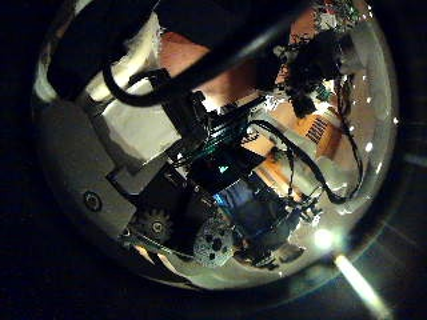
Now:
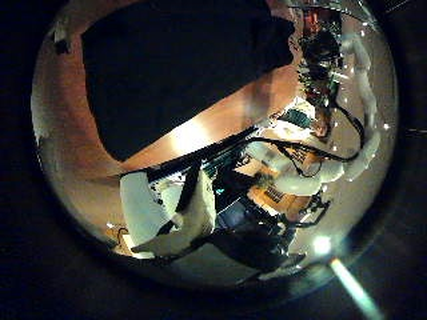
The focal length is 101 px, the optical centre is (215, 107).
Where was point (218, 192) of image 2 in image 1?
[222, 169]
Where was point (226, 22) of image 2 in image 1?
out of view
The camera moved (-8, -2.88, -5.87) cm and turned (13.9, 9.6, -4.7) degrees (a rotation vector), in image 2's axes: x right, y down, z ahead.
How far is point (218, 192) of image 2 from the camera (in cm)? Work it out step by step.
Match in image 1: (222, 169)
Lens distortion: too large to triangulate
Depth by eye ≈ 41.1 cm
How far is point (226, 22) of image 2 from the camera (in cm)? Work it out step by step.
Match in image 1: out of view, so can't triangulate
Depth by eye ≈ 16.4 cm
